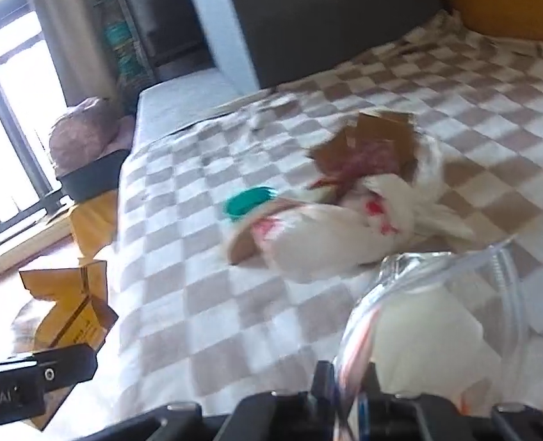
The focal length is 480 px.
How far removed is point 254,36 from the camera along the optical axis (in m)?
0.693

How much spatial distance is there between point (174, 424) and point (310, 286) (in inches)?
9.85

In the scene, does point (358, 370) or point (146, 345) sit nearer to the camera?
point (358, 370)

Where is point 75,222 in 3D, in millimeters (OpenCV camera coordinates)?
(-694, -3, 1583)

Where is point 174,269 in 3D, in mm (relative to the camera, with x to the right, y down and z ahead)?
(-84, 41, 404)

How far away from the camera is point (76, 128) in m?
1.515

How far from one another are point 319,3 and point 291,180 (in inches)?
14.47

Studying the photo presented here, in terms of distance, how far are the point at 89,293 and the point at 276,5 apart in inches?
22.60

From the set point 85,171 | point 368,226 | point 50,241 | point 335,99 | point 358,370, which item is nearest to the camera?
point 358,370

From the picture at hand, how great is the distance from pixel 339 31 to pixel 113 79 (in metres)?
1.358

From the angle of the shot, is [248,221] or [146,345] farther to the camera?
[248,221]

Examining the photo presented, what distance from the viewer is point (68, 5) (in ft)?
5.515

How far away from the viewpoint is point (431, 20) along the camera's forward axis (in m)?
0.738

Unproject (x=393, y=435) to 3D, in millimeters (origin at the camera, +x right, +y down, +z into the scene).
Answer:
(23, 42, 85)

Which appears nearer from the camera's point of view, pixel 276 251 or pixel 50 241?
pixel 276 251

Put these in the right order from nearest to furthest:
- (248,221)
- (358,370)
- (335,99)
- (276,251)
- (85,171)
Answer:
(358,370) → (276,251) → (248,221) → (335,99) → (85,171)

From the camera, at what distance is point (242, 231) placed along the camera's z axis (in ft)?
1.251

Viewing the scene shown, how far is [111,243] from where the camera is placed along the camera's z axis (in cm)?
159.7

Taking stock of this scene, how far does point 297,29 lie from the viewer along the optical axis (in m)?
0.701

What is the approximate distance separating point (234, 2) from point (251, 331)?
1.769 feet

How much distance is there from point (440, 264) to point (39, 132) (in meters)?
2.258

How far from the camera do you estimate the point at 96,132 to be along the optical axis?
155.9cm

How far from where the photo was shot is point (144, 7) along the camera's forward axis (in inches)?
51.53
